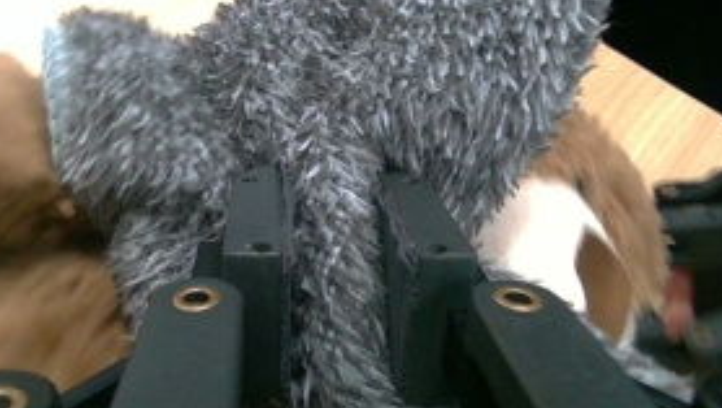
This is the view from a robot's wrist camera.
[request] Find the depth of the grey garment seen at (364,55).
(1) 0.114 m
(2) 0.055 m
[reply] 1
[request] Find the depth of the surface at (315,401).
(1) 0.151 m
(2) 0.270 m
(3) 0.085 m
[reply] 3
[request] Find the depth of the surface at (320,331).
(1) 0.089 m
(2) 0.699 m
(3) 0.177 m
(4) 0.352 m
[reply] 1
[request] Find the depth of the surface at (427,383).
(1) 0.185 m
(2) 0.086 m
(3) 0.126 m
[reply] 2
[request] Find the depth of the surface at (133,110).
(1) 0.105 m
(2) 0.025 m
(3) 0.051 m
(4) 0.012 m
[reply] 1
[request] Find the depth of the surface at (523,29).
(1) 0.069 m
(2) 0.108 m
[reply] 2
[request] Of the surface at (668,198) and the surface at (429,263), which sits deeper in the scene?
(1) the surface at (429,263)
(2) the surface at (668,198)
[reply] 2
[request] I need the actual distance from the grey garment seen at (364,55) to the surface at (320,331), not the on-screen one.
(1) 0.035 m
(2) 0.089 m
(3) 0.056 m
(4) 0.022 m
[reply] 3
